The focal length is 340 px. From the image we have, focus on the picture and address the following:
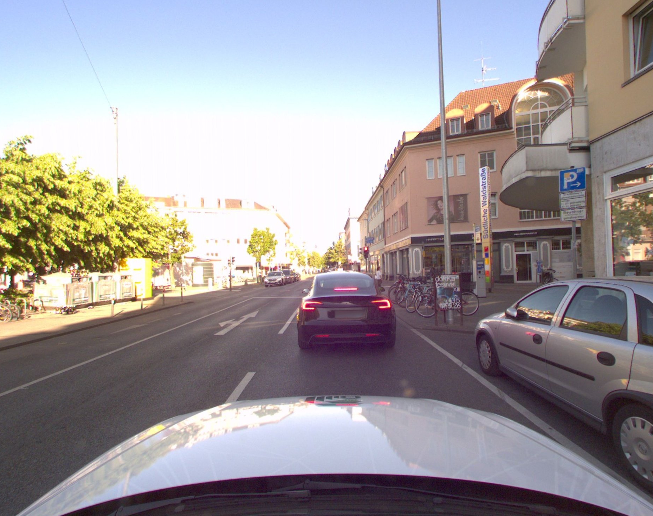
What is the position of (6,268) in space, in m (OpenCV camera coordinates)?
(-12.32, 0.42, 13.18)

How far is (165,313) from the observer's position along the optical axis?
14363mm

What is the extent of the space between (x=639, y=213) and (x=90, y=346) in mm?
13249

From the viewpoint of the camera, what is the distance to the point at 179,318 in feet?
38.5

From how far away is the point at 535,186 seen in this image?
33.0 feet

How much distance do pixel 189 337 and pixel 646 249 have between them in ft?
35.7

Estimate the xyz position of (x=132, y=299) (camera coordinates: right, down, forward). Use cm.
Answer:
(-1092, 232, 1923)

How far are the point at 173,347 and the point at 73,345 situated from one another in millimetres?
3029

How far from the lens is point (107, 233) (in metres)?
17.3

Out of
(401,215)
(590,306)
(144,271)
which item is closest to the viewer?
(590,306)

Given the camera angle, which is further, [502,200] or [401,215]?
[401,215]

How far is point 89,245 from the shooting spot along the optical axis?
16742 millimetres

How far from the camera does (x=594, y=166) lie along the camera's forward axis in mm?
8462

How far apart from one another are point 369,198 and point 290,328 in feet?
133

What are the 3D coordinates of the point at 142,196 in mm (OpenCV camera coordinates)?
(-12099, -3960, 22647)

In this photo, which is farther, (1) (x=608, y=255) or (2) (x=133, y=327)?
(2) (x=133, y=327)

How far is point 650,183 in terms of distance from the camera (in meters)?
7.06

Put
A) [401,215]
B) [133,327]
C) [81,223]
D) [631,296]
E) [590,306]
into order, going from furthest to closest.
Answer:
[401,215] → [81,223] → [133,327] → [590,306] → [631,296]

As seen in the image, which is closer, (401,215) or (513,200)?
(513,200)

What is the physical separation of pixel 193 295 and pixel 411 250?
17.0m

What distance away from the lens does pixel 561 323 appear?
3.25 metres

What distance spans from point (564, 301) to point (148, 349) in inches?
278

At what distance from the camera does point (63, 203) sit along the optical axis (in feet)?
47.9
